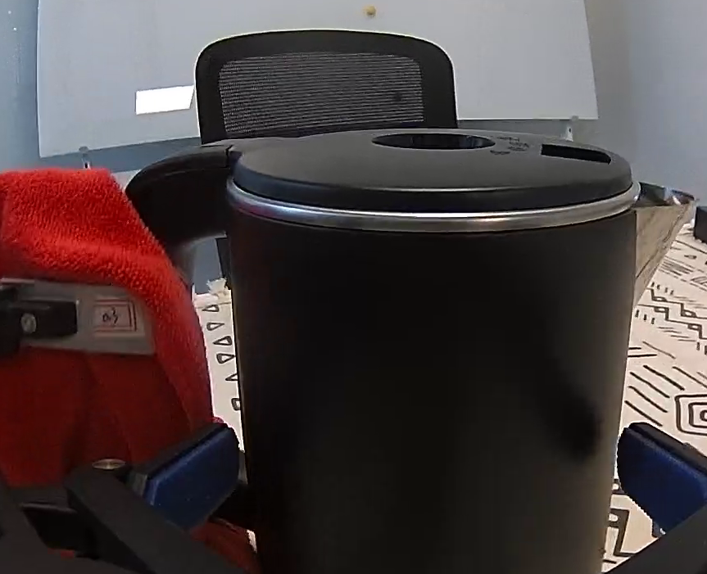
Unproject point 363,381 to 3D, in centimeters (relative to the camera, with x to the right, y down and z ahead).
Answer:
(0.1, 1.4, 9.0)

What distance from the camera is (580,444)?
98 mm

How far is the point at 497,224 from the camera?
82 mm

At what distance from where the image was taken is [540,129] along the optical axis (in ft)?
6.465

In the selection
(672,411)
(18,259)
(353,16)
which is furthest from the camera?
(353,16)

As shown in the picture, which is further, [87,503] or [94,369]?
[94,369]

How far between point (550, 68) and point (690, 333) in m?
1.782

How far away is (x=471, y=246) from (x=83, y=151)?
66.73 inches

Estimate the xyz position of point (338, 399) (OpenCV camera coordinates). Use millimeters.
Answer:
(-2, 17, 93)

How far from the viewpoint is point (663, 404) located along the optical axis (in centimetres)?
33.4

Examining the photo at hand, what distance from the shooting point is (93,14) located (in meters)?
1.482

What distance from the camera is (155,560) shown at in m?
0.069

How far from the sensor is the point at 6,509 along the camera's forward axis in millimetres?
74

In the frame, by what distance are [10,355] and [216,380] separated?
0.811 feet

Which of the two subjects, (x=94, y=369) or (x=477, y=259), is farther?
(x=94, y=369)

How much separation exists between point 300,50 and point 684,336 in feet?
2.410

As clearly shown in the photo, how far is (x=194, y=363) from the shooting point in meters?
0.161

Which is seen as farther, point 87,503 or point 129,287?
point 129,287

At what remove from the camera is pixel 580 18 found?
1.969m

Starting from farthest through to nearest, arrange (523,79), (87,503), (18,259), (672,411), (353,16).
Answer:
(523,79)
(353,16)
(672,411)
(18,259)
(87,503)

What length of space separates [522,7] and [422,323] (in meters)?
2.126

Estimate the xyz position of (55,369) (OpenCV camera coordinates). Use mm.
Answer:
(-86, 23, 158)

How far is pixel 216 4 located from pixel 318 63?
870 mm
